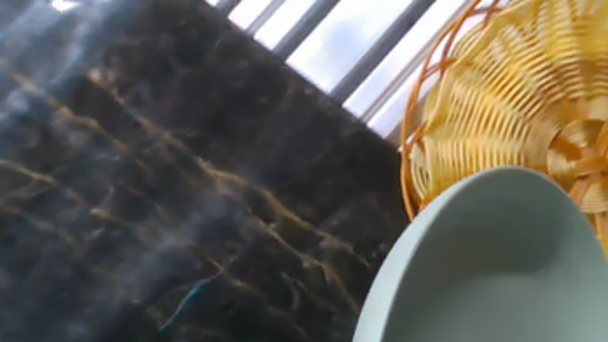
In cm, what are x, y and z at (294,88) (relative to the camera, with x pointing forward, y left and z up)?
(43.3, 0.5, 4.5)

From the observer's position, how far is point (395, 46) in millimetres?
436

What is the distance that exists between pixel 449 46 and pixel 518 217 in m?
0.181

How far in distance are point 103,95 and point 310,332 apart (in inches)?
6.63

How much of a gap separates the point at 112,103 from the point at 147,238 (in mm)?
74

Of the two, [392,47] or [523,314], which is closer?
[523,314]

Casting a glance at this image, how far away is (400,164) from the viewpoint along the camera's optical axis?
16.87 inches

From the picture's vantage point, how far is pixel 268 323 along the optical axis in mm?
423

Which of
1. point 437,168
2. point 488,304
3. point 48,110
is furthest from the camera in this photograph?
point 48,110

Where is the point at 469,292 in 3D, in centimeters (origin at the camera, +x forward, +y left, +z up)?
(23.0, -4.9, -3.6)

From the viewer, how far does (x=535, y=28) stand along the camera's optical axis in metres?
0.415

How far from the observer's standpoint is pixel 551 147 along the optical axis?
41.9 centimetres

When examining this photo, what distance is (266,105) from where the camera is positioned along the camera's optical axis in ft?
1.419

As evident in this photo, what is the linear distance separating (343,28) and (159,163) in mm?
123

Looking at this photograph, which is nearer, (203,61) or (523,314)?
(523,314)

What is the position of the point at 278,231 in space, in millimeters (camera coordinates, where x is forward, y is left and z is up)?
(426, 14, -33)

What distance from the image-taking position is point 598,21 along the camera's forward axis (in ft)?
1.364

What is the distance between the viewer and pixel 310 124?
43.1cm

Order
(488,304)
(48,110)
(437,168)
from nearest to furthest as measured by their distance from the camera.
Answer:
(488,304)
(437,168)
(48,110)

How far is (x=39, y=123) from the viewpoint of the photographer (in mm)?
433

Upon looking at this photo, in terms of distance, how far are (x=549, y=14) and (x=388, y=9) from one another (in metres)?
0.086

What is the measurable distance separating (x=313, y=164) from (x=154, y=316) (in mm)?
117

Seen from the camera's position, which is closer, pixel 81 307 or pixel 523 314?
pixel 523 314
